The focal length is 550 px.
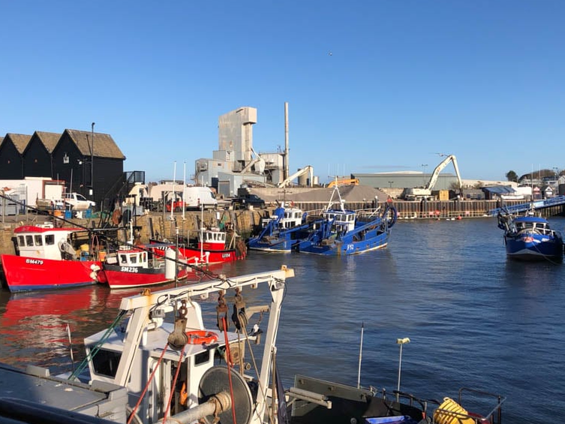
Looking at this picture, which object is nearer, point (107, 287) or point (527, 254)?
point (107, 287)

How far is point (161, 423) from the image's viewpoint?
20.6 ft

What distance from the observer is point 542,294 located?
30.4 m

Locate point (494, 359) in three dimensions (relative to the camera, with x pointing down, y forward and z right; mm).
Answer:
(4854, 18536, 7007)

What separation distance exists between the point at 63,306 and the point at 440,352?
17.3 meters

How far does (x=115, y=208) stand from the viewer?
40.0 m

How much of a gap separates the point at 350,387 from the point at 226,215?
44185 mm

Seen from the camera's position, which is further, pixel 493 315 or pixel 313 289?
pixel 313 289

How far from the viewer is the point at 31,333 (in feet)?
69.3

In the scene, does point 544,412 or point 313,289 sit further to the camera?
point 313,289

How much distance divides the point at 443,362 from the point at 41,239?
75.3 ft

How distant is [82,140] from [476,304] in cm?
4219

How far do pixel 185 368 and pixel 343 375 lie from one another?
953 centimetres

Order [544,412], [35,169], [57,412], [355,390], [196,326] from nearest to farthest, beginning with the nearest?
[57,412], [196,326], [355,390], [544,412], [35,169]

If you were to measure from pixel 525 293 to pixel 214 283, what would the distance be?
26956mm

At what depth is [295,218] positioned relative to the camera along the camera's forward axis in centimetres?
5554

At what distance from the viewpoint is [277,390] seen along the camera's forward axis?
28.8 ft

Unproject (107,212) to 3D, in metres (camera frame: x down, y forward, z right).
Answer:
(0.00, 41.08, -13.28)

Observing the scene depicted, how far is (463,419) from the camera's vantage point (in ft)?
35.9

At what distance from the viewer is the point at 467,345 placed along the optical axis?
65.9ft

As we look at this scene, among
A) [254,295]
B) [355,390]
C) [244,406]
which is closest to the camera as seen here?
[244,406]

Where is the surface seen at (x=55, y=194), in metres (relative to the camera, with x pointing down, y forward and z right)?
(-1.48, 46.31, -19.55)

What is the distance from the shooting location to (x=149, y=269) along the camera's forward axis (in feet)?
101
